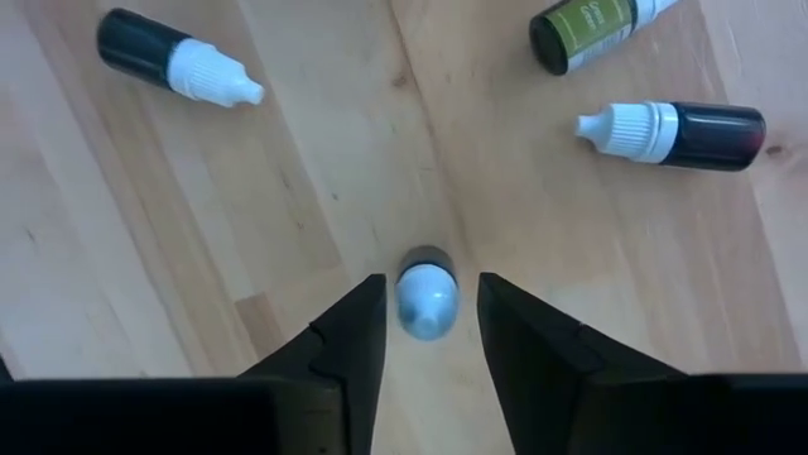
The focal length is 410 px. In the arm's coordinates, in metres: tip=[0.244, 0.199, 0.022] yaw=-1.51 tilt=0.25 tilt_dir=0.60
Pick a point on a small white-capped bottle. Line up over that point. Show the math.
Small white-capped bottle: at (427, 292)
Going straight down, the gripper lands at: (439, 295)
Error right in the image ≈ -0.003 m
Error up in the image ≈ 0.002 m
Image right, in the arm's axes = (cos(yaw), sin(yaw)) = (cos(-1.51), sin(-1.51)) = (0.061, -0.998)
Image up, in the arm's axes = (-sin(yaw), cos(yaw)) = (0.998, 0.061)
Move = error right × image right + error up × image up = -0.003 × (0.061, -0.998) + 0.002 × (0.998, 0.061) = (0.002, 0.003) m
Target = tip + move = (0.244, 0.199) + (0.002, 0.003) = (0.246, 0.202) m
Distance to move = √(0.002² + 0.003²) = 0.004 m
Lined up to begin with (within 0.02 m)? 0.004 < 0.02, so yes
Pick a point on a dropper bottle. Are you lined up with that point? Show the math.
Dropper bottle: at (683, 134)
Going straight down, the gripper lands at: (439, 295)
Error right in the image ≈ 0.067 m
Error up in the image ≈ 0.043 m
Image right, in the arm's axes = (cos(yaw), sin(yaw)) = (cos(-1.51), sin(-1.51)) = (0.061, -0.998)
Image up, in the arm's axes = (-sin(yaw), cos(yaw)) = (0.998, 0.061)
Move = error right × image right + error up × image up = 0.067 × (0.061, -0.998) + 0.043 × (0.998, 0.061) = (0.047, -0.064) m
Target = tip + move = (0.244, 0.199) + (0.047, -0.064) = (0.291, 0.135) m
Distance to move = √(0.047² + (-0.064)²) = 0.079 m
Lined up (within 0.02 m)? 0.079 ≥ 0.02, so no
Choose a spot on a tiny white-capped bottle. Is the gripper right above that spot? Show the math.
Tiny white-capped bottle: at (147, 49)
Going straight down, the gripper lands at: (439, 295)
Error right in the image ≈ -0.087 m
Error up in the image ≈ 0.067 m
Image right, in the arm's axes = (cos(yaw), sin(yaw)) = (cos(-1.51), sin(-1.51)) = (0.061, -0.998)
Image up, in the arm's axes = (-sin(yaw), cos(yaw)) = (0.998, 0.061)
Move = error right × image right + error up × image up = -0.087 × (0.061, -0.998) + 0.067 × (0.998, 0.061) = (0.062, 0.091) m
Target = tip + move = (0.244, 0.199) + (0.062, 0.091) = (0.306, 0.290) m
Distance to move = √(0.062² + 0.091²) = 0.110 m
Lined up (within 0.02 m)? 0.110 ≥ 0.02, so no
